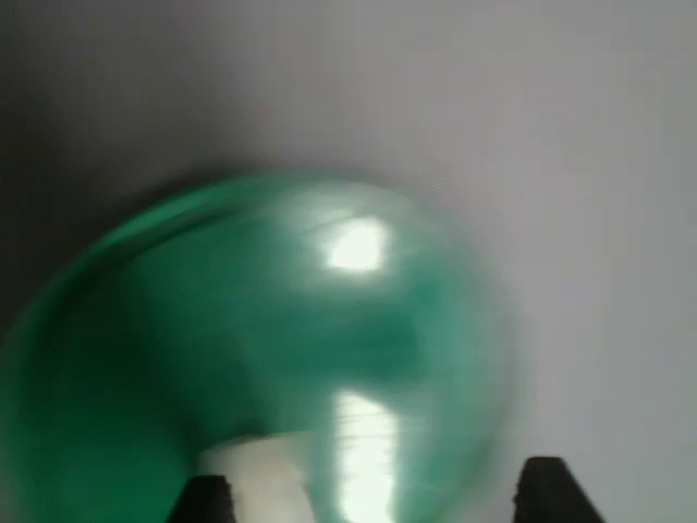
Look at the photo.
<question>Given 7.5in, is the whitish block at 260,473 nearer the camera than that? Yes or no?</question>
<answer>yes</answer>
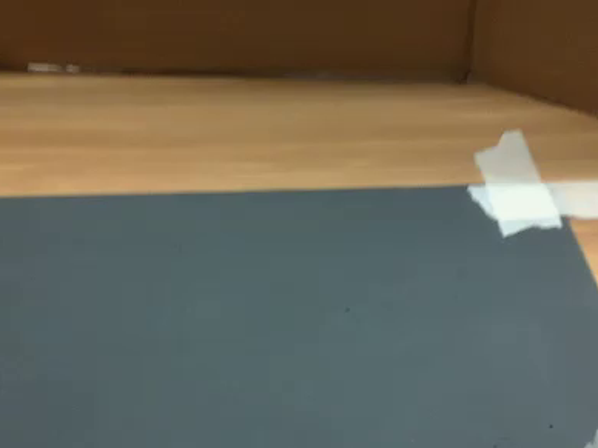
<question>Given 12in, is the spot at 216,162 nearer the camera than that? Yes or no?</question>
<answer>no</answer>
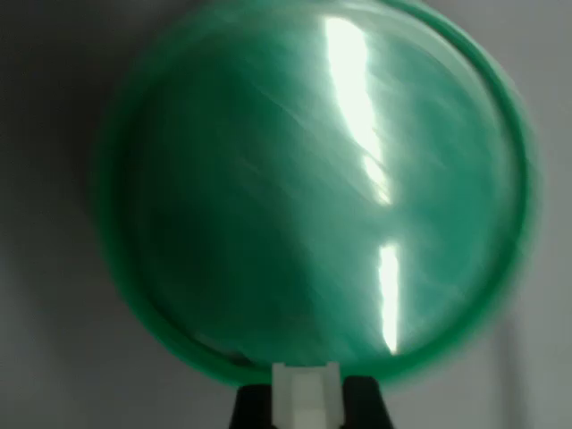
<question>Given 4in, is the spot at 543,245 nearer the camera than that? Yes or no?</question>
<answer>no</answer>
